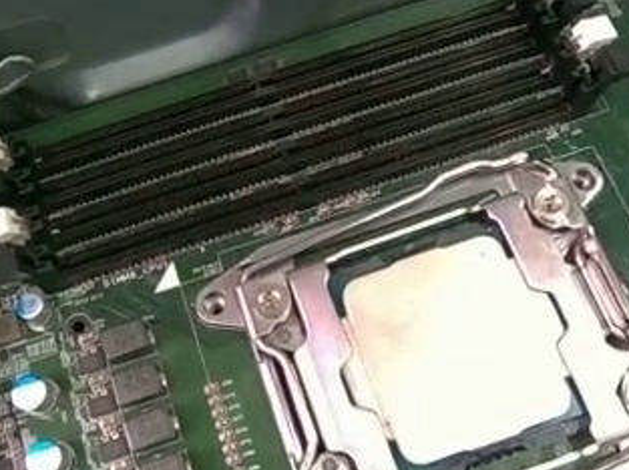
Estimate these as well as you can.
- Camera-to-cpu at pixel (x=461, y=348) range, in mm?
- 173 mm.
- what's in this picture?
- A close-up of a green circuit board with a processor clamped in a metal socket frame, next to a bank of long dark memory slots.
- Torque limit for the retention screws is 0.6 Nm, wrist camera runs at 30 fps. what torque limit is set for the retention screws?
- The retention screw torque limit is 0.6 Nm.
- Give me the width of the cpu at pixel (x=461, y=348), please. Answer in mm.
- 49 mm.
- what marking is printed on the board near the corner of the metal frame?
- A solid white triangle
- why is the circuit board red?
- It's not red, it's green.
